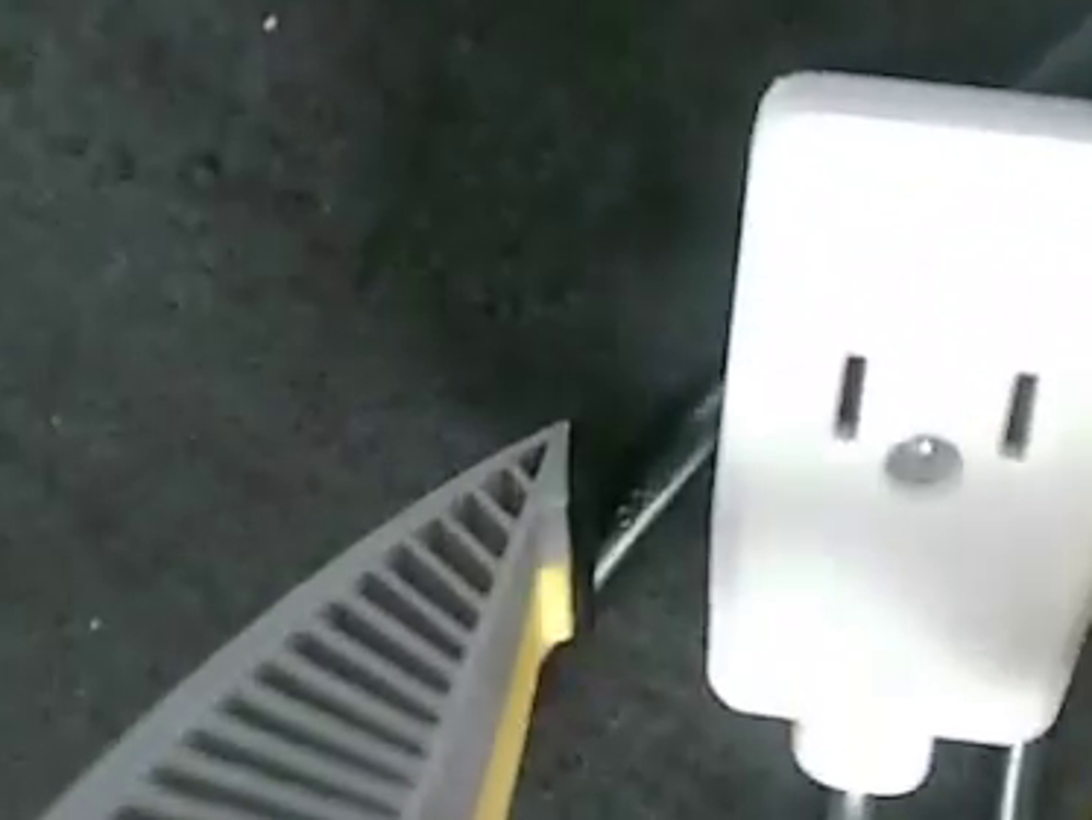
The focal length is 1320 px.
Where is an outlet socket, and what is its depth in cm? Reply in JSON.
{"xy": [947, 306], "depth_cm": 10.9}
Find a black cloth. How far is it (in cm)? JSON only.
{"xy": [98, 13], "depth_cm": 14.8}
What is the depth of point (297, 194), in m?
0.148
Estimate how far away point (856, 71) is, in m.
0.131
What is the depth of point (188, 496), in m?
0.162
